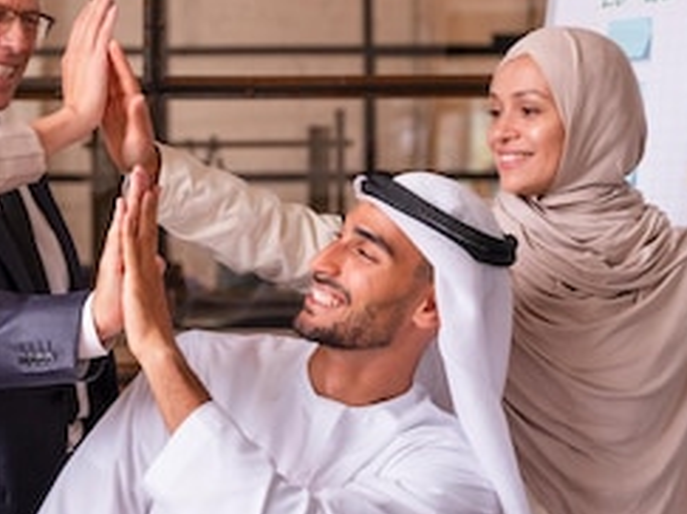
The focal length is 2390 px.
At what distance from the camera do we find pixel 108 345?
294cm

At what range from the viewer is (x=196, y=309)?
4.09 meters

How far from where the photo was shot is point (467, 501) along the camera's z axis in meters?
2.79

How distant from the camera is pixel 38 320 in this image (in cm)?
290

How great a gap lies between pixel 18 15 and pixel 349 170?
109cm

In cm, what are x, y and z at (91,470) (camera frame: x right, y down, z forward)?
(-30, 26, 288)

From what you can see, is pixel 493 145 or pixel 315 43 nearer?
pixel 493 145

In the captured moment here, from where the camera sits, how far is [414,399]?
9.65ft

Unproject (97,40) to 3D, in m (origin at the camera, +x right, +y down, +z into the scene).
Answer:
(-0.32, -0.28, 3.09)

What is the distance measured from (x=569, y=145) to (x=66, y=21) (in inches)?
47.0

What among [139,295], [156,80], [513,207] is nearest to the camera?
[139,295]

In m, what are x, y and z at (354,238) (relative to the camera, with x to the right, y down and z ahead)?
(0.01, -0.02, 2.88)

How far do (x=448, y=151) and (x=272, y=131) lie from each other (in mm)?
304

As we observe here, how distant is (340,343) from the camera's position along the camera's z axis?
290cm

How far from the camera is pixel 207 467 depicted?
257cm

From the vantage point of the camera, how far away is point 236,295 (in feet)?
13.4

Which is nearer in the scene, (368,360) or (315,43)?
(368,360)

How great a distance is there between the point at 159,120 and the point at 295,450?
4.14 ft

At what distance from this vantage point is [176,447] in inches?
101

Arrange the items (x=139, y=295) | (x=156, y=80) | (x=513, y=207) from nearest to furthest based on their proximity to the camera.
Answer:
(x=139, y=295) < (x=513, y=207) < (x=156, y=80)

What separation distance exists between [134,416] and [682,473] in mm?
773

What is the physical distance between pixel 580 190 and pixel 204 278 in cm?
103
